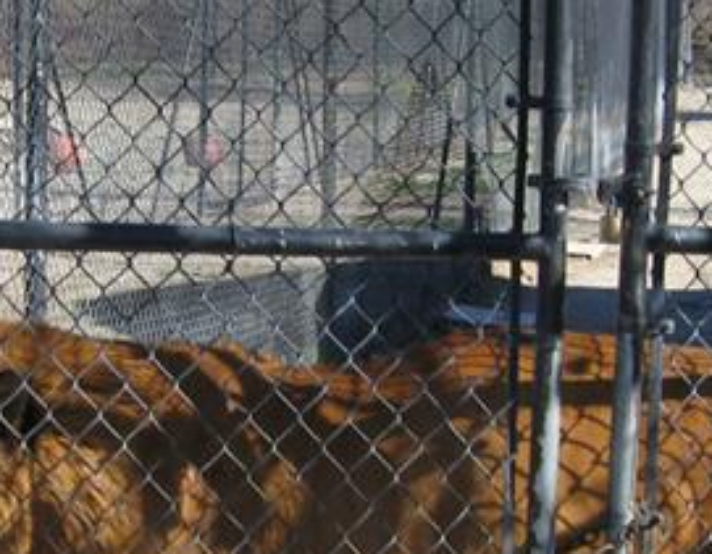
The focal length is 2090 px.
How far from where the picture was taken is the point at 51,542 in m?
4.65

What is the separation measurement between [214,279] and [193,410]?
538 cm

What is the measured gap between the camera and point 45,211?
934 centimetres

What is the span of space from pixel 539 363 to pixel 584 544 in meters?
0.62

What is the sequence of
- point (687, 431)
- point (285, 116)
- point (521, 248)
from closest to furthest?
point (521, 248), point (687, 431), point (285, 116)

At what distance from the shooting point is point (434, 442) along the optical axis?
4.65m

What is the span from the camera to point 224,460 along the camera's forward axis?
4689mm

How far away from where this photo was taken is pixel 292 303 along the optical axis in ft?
34.7

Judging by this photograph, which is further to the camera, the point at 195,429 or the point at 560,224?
the point at 195,429

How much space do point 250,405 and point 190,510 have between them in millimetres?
292

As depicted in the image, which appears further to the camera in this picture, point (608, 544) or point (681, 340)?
point (681, 340)

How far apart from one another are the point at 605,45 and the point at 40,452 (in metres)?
15.6

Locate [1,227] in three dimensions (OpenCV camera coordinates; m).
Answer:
(-0.64, -0.09, 3.80)

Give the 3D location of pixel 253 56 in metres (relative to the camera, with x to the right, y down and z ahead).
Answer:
(-0.57, -1.22, 11.69)

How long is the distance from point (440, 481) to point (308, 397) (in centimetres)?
37

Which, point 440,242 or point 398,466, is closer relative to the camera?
point 440,242

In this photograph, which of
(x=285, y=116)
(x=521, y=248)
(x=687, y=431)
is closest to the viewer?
(x=521, y=248)

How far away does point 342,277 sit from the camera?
464 inches

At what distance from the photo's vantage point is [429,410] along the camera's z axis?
4671 mm

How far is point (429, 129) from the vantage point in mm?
14255

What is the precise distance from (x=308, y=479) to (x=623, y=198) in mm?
1160

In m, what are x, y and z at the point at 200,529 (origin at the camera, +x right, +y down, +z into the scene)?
(-0.35, 0.56, 4.64)

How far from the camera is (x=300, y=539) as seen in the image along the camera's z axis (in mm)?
4692
